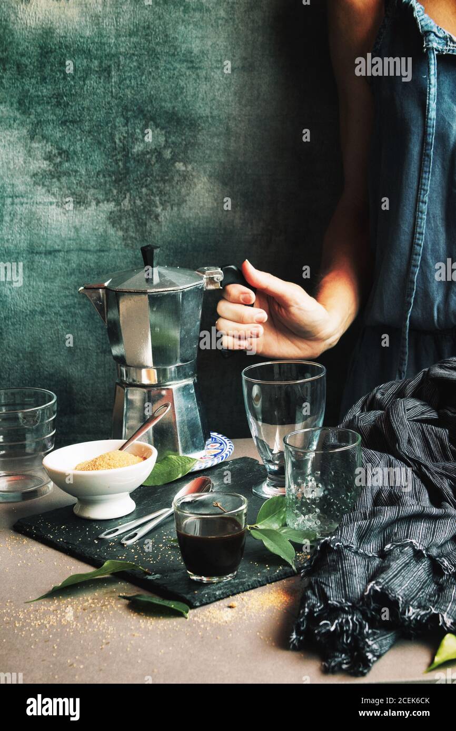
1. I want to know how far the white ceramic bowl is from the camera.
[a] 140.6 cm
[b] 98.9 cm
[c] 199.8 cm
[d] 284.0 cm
[b] 98.9 cm
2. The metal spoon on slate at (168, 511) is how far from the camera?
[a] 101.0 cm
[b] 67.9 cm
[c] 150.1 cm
[a] 101.0 cm
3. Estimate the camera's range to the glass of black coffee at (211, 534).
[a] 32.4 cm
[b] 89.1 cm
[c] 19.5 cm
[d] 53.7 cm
[b] 89.1 cm
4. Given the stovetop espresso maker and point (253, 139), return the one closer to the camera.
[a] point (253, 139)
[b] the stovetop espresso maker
[b] the stovetop espresso maker
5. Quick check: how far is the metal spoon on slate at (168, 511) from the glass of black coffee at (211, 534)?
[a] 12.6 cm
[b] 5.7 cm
[a] 12.6 cm
